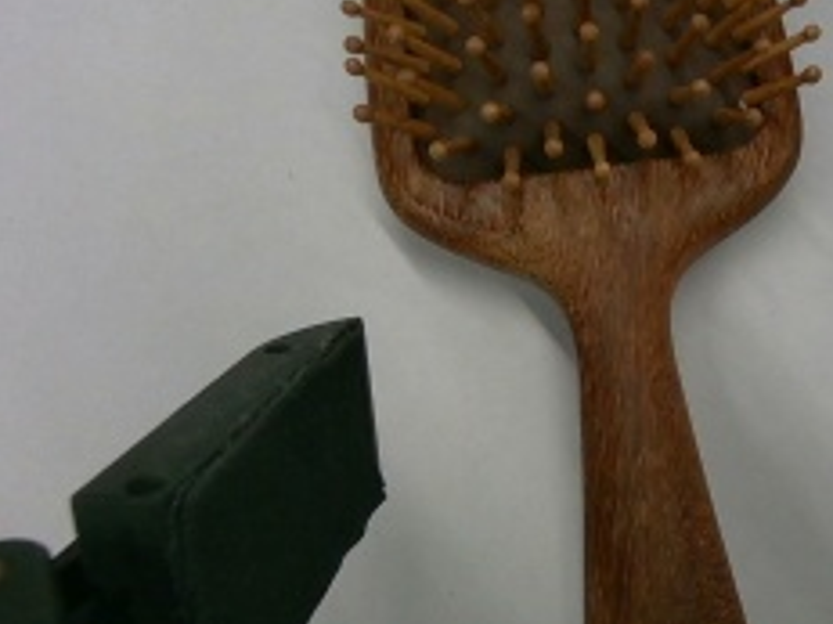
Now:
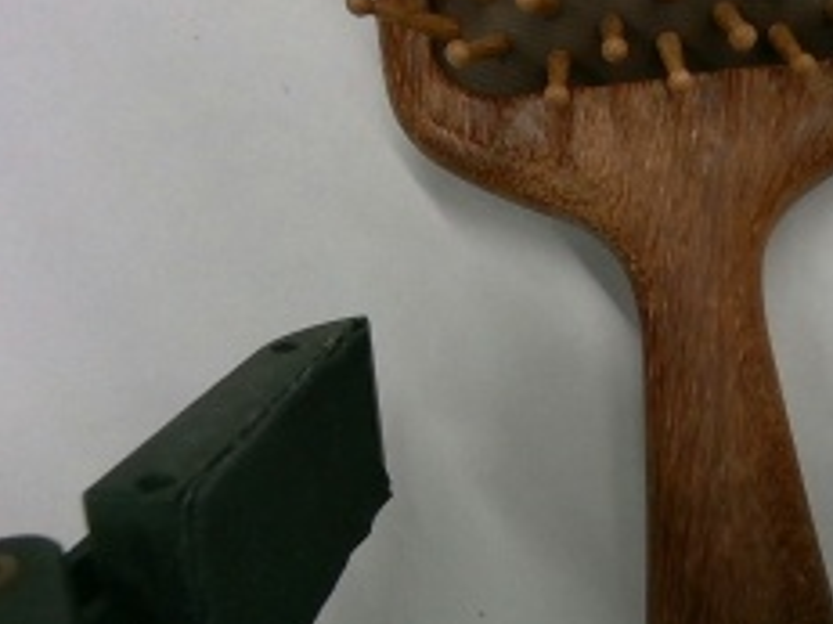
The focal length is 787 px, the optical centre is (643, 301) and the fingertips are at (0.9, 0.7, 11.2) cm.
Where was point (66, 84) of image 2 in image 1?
[106, 171]
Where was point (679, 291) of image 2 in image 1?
[606, 327]
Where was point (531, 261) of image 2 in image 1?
[490, 310]
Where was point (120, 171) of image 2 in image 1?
[151, 240]
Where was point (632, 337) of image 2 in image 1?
[572, 366]
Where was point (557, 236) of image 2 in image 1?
[510, 289]
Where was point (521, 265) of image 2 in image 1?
[481, 313]
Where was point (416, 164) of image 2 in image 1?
[399, 234]
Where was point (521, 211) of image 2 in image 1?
[482, 269]
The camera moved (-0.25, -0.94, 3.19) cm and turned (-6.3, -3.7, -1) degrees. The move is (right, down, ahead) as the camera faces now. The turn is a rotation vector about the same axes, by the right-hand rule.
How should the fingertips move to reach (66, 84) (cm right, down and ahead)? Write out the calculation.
Same point in image 1: (106, 171)
Lens distortion: small
With the camera's turn undone = (106, 171) rotated by (6.3, 3.7, 1) degrees = (168, 78)
Parallax in x = 168 - 66 = 102 px
Pixels from centre = 168 - 643 = -475 px
Depth = (focal length * move right - pixels from centre * move ahead) / parallax = (787 * (-0.25) - (-475) * 3.19) / 102 = (-196.75 - (-1515.25)) / 102 = 1318.5 / 102 = 12.9 cm
Right of the camera = (x - centre x) * depth / focal length = (66 - 643) * 12.9 / 787 = -9.5 cm
Down from the camera = (y - centre y) * depth / focal length = (84 - 301) * 12.9 / 787 = -3.6 cm
Offset = (right, down, depth) - fingertips = (-9.5, -3.6, 12.9) - (0.9, 0.7, 11.2) = (-10.4, -4.3, 1.7) cm
Between the fingers? no
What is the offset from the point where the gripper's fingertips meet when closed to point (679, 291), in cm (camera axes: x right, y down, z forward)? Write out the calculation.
Same point in image 1: (606, 327)
Lens distortion: small
With the camera's turn undone = (606, 327) rotated by (6.3, 3.7, 1) degrees = (657, 240)
Parallax in y = 240 - 291 = -51 px
Pixels from centre = 240 - 301 = -61 px
Depth = (focal length * move down - pixels from centre * move ahead) / parallax = (787 * (-0.94) - (-61) * 3.19) / (-51) = (-739.78 - (-194.59)) / (-51) = -545.19 / (-51) = 10.7 cm
Right of the camera = (x - centre x) * depth / focal length = (679 - 643) * 10.7 / 787 = 0.5 cm
Down from the camera = (y - centre y) * depth / focal length = (291 - 301) * 10.7 / 787 = -0.1 cm
Offset = (right, down, depth) - fingertips = (0.5, -0.1, 10.7) - (0.9, 0.7, 11.2) = (-0.4, -0.8, -0.5) cm
Between the fingers? yes
